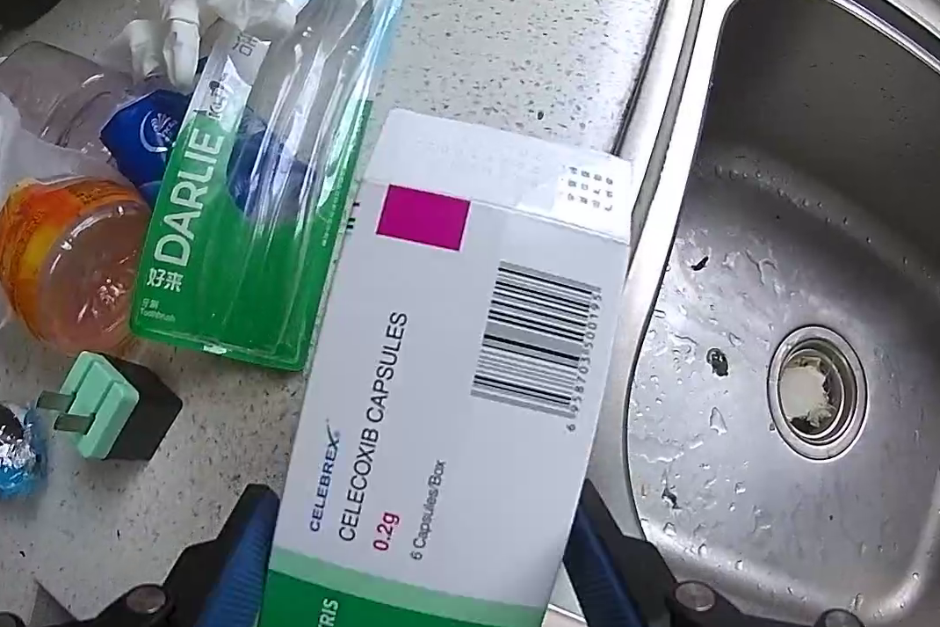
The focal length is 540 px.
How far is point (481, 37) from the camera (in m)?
0.20
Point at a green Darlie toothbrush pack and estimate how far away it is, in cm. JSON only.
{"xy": [259, 167], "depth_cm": 17.4}
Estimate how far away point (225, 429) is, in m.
0.18
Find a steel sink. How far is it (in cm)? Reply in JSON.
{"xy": [856, 193], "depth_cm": 32.0}
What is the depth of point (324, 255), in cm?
18.5
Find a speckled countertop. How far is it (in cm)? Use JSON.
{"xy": [549, 0], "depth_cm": 20.3}
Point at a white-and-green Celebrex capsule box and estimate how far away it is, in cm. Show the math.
Position in the image: (452, 422)
Edge pixels: (307, 391), (589, 456)
Size in pixels = √((589 − 307)² + (456 − 391)²) = 289 px
Physical size ≈ 5.6 cm
Distance from the camera = focal length × physical size / size in pixels = 540 × 5.6 / 289 = 10.5 cm
